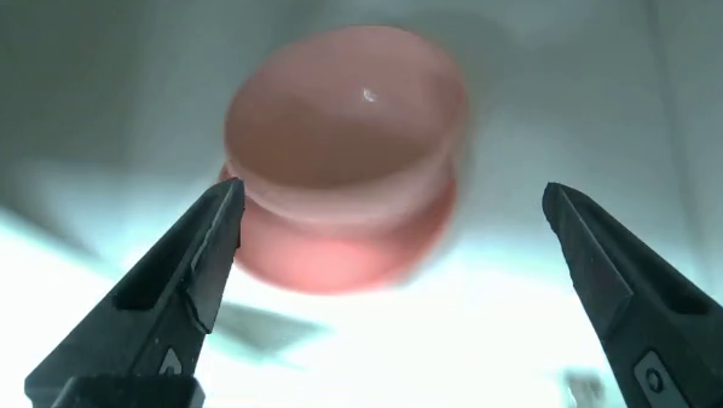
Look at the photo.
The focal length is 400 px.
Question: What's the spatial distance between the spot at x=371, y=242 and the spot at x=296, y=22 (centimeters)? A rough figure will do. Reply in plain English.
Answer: Straight-line distance, the spot at x=371, y=242 to the spot at x=296, y=22: 30 centimetres.

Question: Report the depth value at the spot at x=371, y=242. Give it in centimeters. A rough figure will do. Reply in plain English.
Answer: In camera coordinates, the spot at x=371, y=242 has a depth of 27 centimetres.

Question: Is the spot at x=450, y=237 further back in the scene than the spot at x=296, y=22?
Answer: No.

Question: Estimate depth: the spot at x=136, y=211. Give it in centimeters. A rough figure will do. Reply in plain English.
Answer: In this image, the depth of the spot at x=136, y=211 is roughly 33 centimetres.

